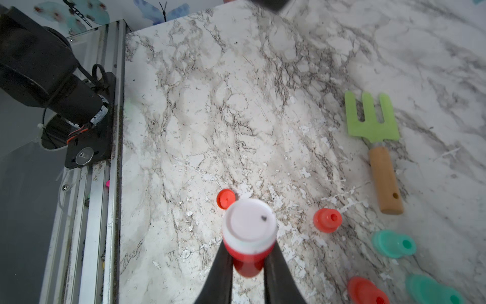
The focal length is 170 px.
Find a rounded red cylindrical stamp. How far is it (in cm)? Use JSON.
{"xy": [238, 225], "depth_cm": 7.6}
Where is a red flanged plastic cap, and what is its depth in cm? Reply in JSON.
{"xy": [226, 197], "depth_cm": 24.0}
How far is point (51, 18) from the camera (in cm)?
42.4
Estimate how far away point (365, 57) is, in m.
0.323
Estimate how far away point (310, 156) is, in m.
0.255
